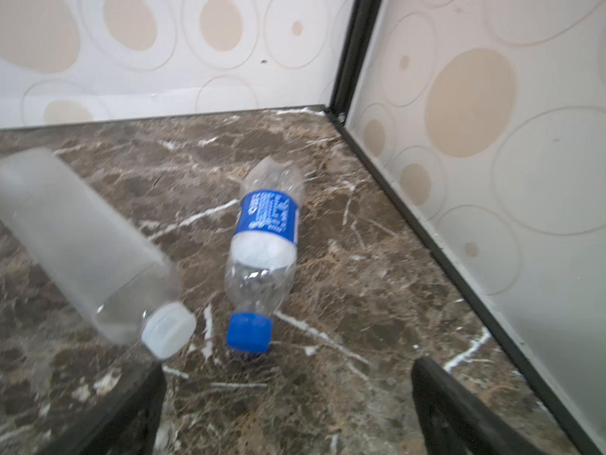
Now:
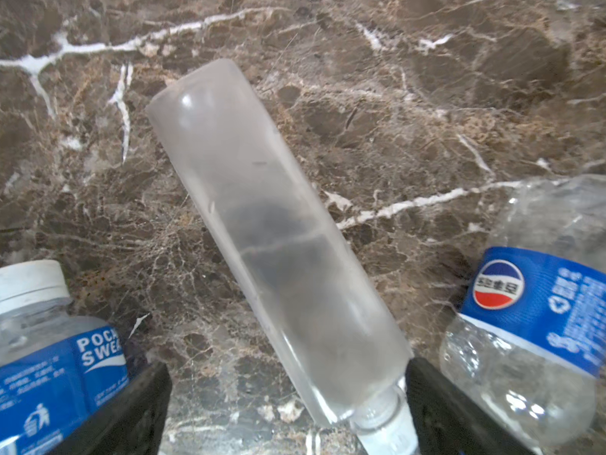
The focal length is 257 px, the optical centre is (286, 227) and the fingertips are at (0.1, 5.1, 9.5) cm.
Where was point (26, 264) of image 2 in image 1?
out of view
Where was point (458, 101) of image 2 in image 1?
[226, 161]
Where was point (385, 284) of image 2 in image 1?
[189, 262]
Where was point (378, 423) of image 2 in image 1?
[147, 316]
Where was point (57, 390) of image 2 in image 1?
out of view
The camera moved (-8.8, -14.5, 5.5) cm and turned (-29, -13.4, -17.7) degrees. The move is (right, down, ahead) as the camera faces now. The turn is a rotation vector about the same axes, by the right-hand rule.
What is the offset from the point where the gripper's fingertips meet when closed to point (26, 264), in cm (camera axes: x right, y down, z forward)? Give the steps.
In image 1: out of view, so can't triangulate
Depth by eye ≈ 13.2 cm
Right of the camera = (x − centre x) × depth / focal length = (26 − 286) × 13.2 / 257 = -13.4 cm
Down from the camera = (y − centre y) × depth / focal length = (264 − 227) × 13.2 / 257 = 1.9 cm
From the fingertips = (right, down, depth) − fingertips = (-13.4, 1.9, 13.2) − (0.1, 5.1, 9.5) = (-13.5, -3.2, 3.7) cm
Would the fingertips close on that exact spot? no
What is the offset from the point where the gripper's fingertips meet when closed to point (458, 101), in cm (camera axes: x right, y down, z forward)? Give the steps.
In image 1: (226, 161)
Lens distortion: small
Corrected for the turn = (226, 161) rotated by (29, 13.4, 17.7) degrees = (333, -23)
Disparity in x = 333 − 458 = -125 px
Pixels from centre = 333 − 286 = 47 px
Depth = (focal length × move right − pixels from centre × move ahead) / disparity = (257 × (-8.8) − 47 × 5.5) / (-125) = (-2261.6 − 258.5) / (-125) = -2520.1 / (-125) = 20.2 cm
Right of the camera ≈ 13.5 cm
Down from the camera ≈ -9.3 cm
From the fingertips = (right, down, depth) − fingertips = (13.5, -9.3, 20.2) − (0.1, 5.1, 9.5) = (13.4, -14.4, 10.7) cm
Would the fingertips close on that exact spot? no
